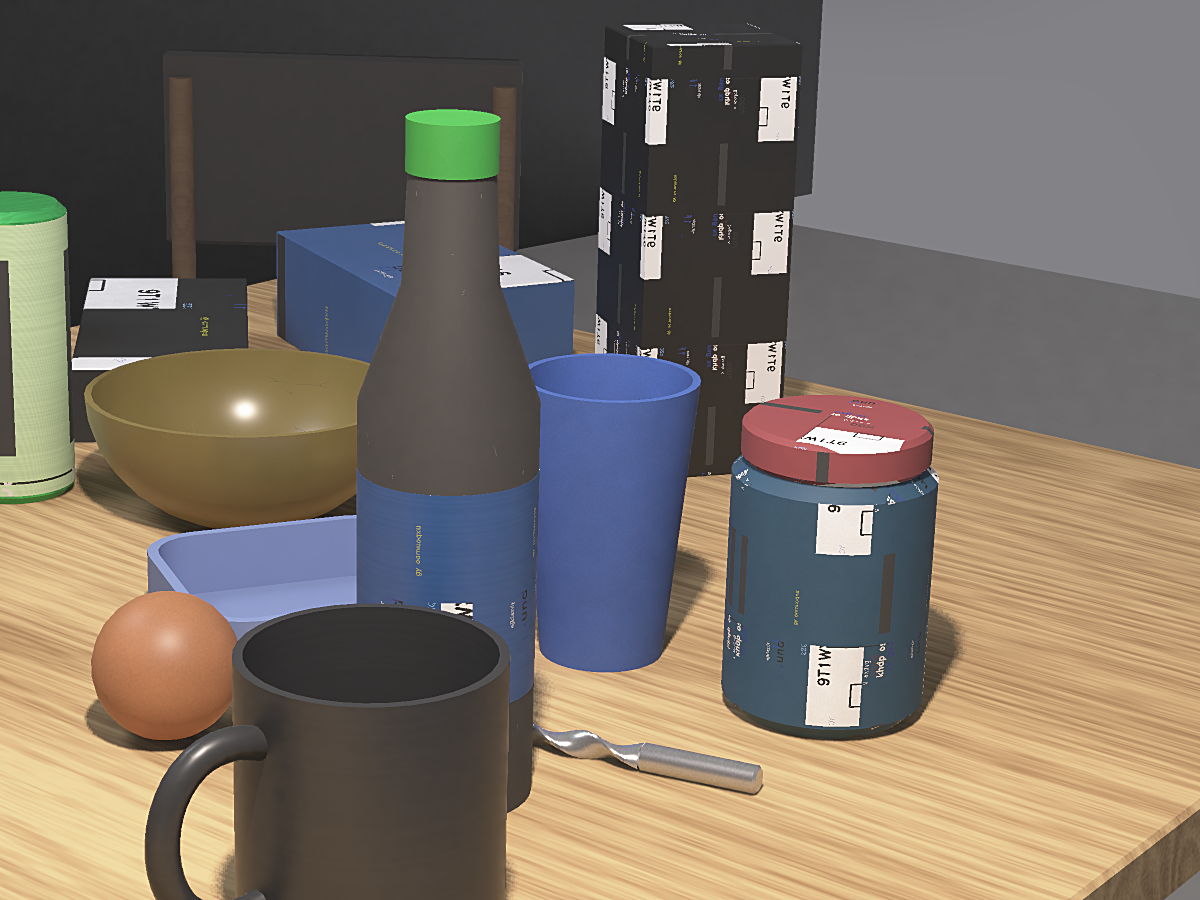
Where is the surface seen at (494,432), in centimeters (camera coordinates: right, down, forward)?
(-3.4, -0.6, 79.6)

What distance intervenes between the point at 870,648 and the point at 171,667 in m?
0.25

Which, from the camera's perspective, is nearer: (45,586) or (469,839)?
(469,839)

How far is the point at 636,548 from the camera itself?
3.100ft

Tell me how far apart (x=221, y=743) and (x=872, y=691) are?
11.30 inches

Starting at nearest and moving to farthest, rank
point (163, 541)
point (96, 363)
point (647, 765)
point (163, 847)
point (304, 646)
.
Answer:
1. point (163, 847)
2. point (304, 646)
3. point (647, 765)
4. point (163, 541)
5. point (96, 363)

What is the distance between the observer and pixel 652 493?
93.9 cm

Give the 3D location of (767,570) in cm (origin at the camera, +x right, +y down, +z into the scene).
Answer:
(6.0, 4.3, 89.4)

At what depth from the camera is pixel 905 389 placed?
4.77 meters

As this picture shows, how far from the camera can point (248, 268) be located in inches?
206.81

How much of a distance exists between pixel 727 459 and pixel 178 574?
11.87 inches

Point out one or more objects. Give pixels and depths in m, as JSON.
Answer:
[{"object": "box", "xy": [700, 213], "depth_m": 1.160}, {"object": "cup", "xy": [610, 504], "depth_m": 0.935}]

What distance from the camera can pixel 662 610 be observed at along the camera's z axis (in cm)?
96.7

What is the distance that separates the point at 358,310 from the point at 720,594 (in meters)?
0.35

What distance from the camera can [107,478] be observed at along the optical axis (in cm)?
117.0

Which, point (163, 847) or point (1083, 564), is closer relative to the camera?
point (163, 847)

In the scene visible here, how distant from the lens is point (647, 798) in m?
0.86

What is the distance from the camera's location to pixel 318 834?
27.81 inches
